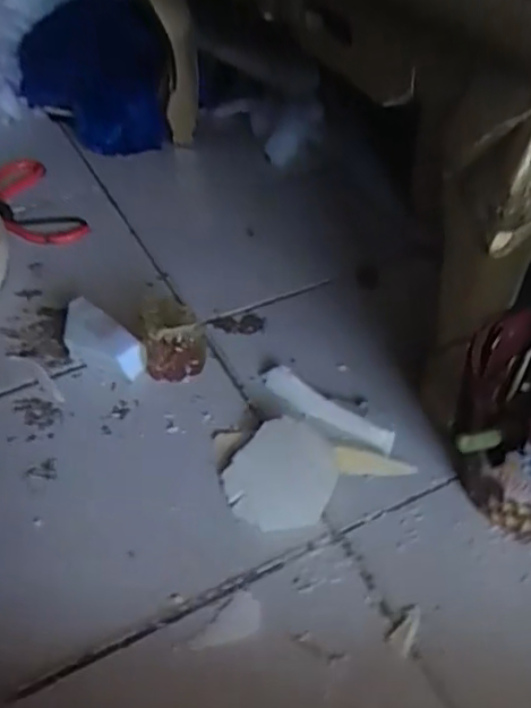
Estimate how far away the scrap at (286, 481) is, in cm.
64.8
